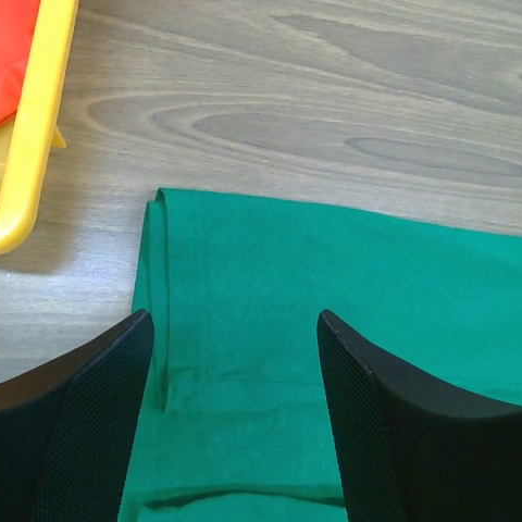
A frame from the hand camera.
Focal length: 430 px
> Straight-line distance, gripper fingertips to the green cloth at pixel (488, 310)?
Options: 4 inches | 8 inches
8 inches
